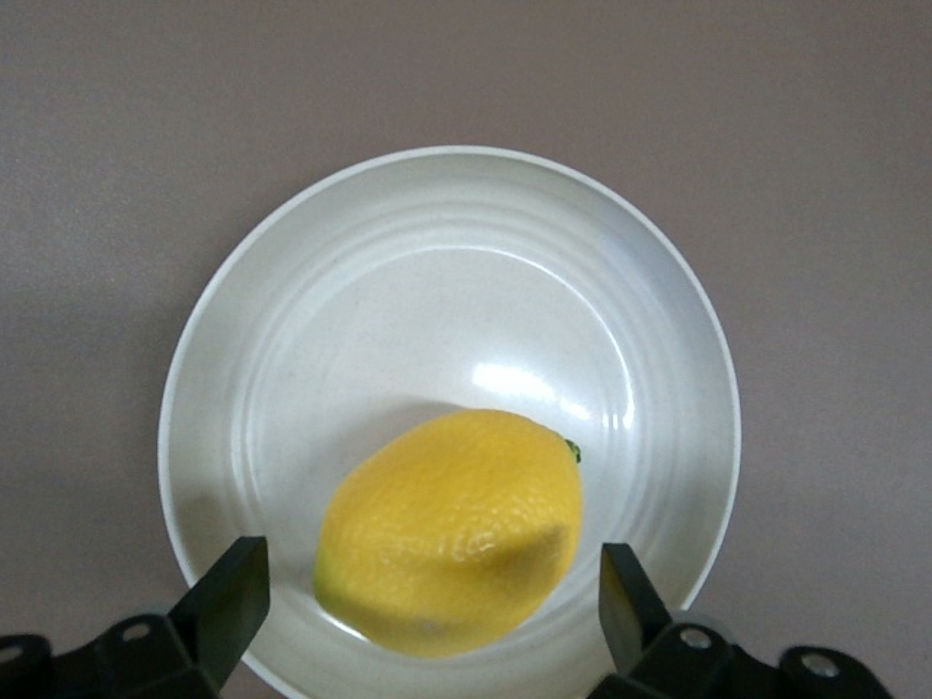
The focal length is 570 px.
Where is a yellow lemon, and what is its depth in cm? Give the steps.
Location: (452, 532)
Edge pixels: (373, 641), (530, 421)
Size in the image = sqrt((530 - 373)^2 + (641 - 421)^2) = 270 px
True size: about 7.5 cm
Distance = focal length * true size / size in the image = 570 * 7.5 / 270 = 15.8 cm
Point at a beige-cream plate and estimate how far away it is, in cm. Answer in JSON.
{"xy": [437, 262], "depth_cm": 20.3}
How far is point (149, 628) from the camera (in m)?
0.105
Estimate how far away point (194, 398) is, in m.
0.174
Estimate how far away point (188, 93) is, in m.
0.193
